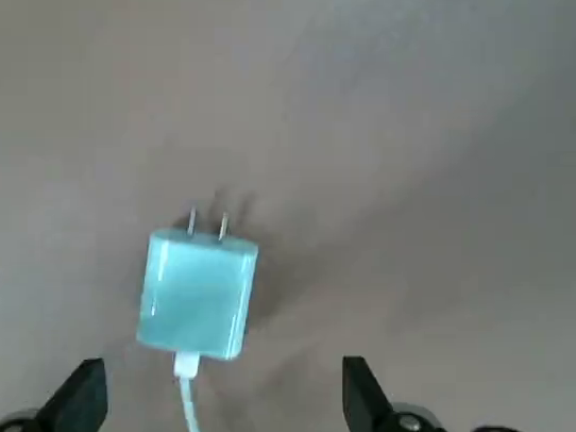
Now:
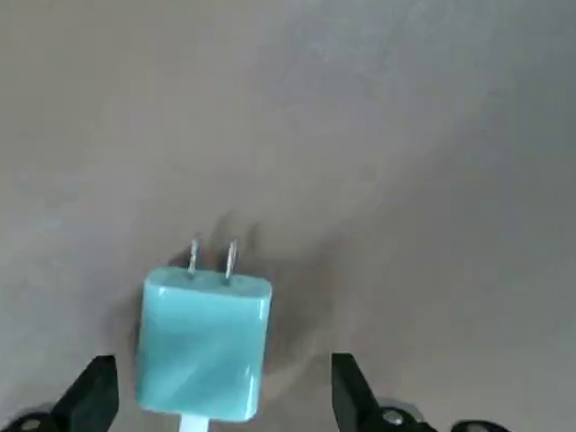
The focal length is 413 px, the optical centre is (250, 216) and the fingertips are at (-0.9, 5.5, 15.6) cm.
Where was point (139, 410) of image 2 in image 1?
[141, 346]
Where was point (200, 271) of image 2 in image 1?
[197, 233]
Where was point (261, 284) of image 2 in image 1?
[250, 245]
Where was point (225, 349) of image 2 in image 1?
[215, 294]
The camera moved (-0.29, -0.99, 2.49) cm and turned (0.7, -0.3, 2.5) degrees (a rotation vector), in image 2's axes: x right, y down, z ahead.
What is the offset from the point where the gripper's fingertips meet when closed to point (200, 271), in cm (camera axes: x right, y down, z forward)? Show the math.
Same point in image 1: (197, 233)
Lens distortion: small
Without the rotation = (197, 233) rotated by (-0.7, 0.3, -2.5) degrees = (200, 240)
Shift in y = 240 - 271 = -31 px
Pixels from centre = 240 - 216 = 24 px
Depth = (focal length * move down - pixels from centre * move ahead) / shift = (413 * (-0.99) - 24 * 2.49) / (-31) = (-408.87 - 59.76) / (-31) = -468.63 / (-31) = 15.1 cm
Right of the camera = (x - centre x) * depth / focal length = (200 - 250) * 15.1 / 413 = -1.8 cm
Down from the camera = (y - centre y) * depth / focal length = (271 - 216) * 15.1 / 413 = 2.0 cm
From the fingertips = (right, down, depth) - fingertips = (-1.8, 2.0, 15.1) - (-0.9, 5.5, 15.6) = (-0.9, -3.5, -0.5) cm
Between the fingers? no
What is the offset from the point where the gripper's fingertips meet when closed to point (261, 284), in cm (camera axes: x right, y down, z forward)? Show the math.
Same point in image 1: (250, 245)
Lens distortion: small
Without the rotation = (250, 245) rotated by (-0.7, 0.3, -2.5) degrees = (254, 250)
Shift in y = 250 - 284 = -34 px
Pixels from centre = 250 - 216 = 34 px
Depth = (focal length * move down - pixels from centre * move ahead) / shift = (413 * (-0.99) - 34 * 2.49) / (-34) = (-408.87 - 84.66) / (-34) = -493.53 / (-34) = 14.5 cm
Right of the camera = (x - centre x) * depth / focal length = (261 - 250) * 14.5 / 413 = 0.4 cm
Down from the camera = (y - centre y) * depth / focal length = (284 - 216) * 14.5 / 413 = 2.4 cm
From the fingertips = (right, down, depth) - fingertips = (0.4, 2.4, 14.5) - (-0.9, 5.5, 15.6) = (1.3, -3.1, -1.1) cm
Between the fingers? no
